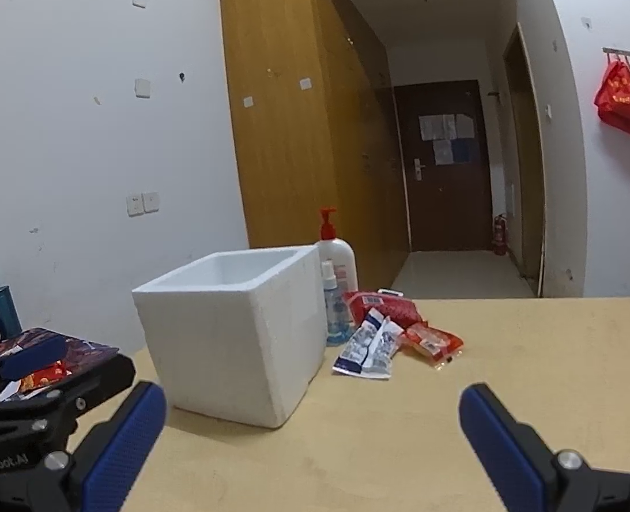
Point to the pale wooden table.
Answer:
(513, 410)

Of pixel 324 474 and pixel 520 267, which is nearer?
pixel 324 474

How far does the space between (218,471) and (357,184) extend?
6.761 feet

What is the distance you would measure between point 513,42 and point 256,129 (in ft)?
6.712

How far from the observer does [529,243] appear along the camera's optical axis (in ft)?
8.879

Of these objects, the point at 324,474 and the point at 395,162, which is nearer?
the point at 324,474

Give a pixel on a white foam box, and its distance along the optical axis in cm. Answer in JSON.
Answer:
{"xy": [236, 332], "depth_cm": 32.4}

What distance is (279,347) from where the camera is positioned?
0.350 m

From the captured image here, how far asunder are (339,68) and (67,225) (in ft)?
5.772

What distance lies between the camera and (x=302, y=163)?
6.126 ft

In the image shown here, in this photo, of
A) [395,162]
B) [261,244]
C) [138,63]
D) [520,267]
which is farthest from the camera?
[395,162]

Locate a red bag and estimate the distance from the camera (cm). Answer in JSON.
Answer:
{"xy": [383, 307], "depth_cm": 52.1}

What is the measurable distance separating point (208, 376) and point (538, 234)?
307.3cm

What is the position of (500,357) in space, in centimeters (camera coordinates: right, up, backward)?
(25.2, -13.3, -41.7)

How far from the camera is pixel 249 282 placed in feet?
1.075

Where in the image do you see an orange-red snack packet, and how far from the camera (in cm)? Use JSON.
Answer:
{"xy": [433, 342], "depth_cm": 44.7}

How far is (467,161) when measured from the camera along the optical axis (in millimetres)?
3779

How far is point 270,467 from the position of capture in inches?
11.34

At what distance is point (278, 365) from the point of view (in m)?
0.344

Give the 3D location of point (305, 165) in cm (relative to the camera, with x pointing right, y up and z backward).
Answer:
(-4.9, 49.0, -186.3)

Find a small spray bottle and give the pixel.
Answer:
[332,303]

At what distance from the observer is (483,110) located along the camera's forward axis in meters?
3.549

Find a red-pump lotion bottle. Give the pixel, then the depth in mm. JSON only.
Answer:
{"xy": [337, 251], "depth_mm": 586}
